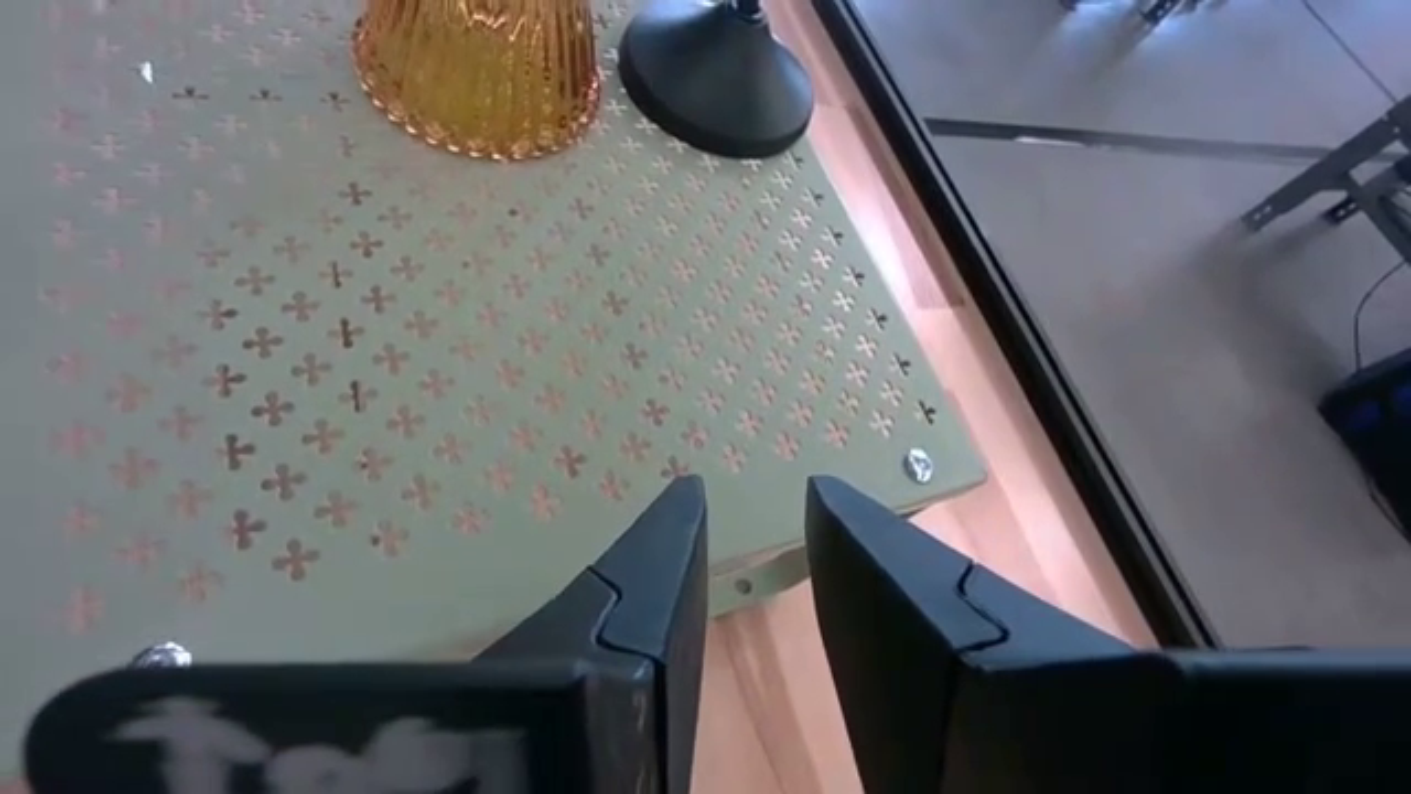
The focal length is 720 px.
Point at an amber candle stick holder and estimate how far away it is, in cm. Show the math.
Position in the image: (477, 67)
Endpoints: (360, 80), (598, 80)
Size in pixels = 598 - 360 = 238 px
Real size ≈ 6.4 cm
Depth = focal length × real size / size in pixels = 720 × 6.4 / 238 = 19.4 cm
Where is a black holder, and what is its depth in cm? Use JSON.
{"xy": [717, 84], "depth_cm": 22.5}
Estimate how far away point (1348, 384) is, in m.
2.055
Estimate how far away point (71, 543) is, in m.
0.123
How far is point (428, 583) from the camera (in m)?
0.140
